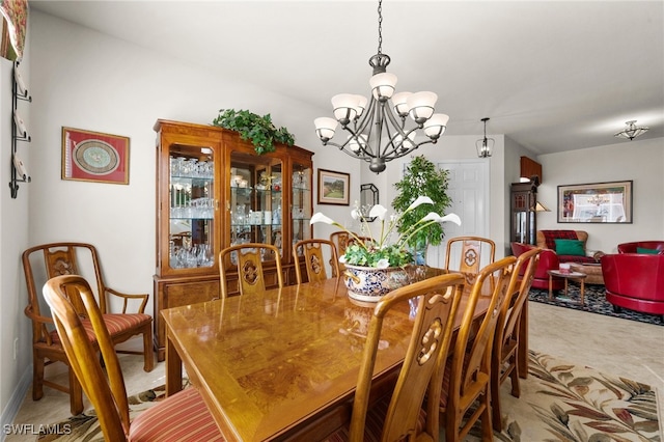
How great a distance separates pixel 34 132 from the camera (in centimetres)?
207

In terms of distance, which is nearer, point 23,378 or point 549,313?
point 23,378

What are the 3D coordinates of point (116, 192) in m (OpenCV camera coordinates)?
(-1.75, -0.23, 2.36)

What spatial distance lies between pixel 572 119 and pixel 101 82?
5827mm

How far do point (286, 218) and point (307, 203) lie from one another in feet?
1.50

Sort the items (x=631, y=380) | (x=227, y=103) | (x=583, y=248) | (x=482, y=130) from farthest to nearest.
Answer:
(x=583, y=248), (x=482, y=130), (x=227, y=103), (x=631, y=380)

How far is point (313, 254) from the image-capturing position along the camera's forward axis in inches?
91.6

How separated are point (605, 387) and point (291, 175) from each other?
3.08 meters

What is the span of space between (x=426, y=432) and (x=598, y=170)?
7.55 meters

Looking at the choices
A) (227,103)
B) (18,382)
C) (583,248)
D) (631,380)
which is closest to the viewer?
(18,382)

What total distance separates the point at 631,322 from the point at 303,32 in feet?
15.4

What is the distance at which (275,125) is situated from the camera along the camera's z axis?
11.2ft

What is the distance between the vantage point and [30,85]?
2.05 m

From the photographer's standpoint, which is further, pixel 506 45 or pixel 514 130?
pixel 514 130

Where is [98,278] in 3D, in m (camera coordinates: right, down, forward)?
(-1.79, 0.44, 2.21)

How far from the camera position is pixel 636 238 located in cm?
566

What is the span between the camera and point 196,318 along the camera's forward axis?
4.30ft

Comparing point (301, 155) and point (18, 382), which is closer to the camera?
point (18, 382)

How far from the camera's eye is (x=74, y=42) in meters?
2.21

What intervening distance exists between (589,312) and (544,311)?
0.56m

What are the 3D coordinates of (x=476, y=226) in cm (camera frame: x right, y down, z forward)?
(255, 10, 511)

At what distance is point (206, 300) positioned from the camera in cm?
244

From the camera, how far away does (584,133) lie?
5148mm
